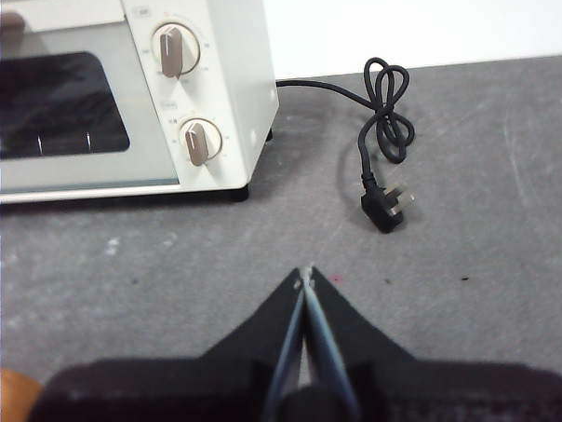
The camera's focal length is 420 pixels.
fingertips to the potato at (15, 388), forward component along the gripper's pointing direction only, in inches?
1.5 in

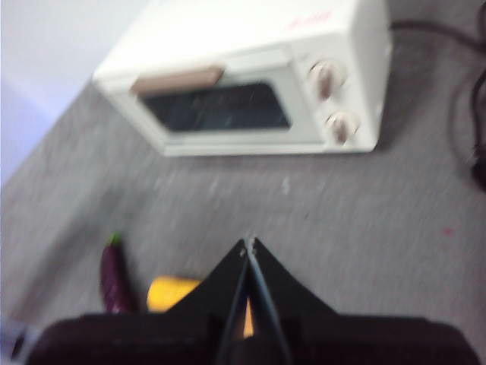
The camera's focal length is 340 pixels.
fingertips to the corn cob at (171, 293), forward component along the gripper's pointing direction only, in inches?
9.1 in

